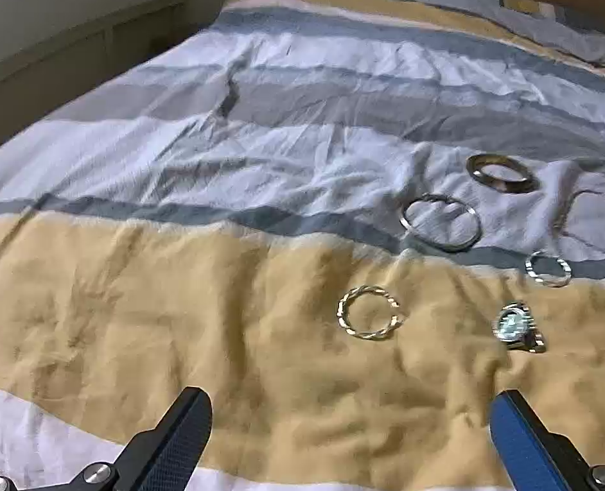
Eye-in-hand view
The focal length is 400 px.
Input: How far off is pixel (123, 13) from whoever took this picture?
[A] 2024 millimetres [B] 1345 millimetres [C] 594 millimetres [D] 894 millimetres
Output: [B]
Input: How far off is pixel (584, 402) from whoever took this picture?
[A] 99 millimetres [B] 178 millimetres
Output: [B]
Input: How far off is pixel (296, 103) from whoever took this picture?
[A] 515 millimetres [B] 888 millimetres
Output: [A]
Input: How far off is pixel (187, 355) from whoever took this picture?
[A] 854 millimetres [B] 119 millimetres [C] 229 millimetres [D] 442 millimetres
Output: [C]
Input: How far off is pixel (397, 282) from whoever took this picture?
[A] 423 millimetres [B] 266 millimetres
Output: [B]
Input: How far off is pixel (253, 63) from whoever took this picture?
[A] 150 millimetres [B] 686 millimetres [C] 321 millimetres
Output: [B]
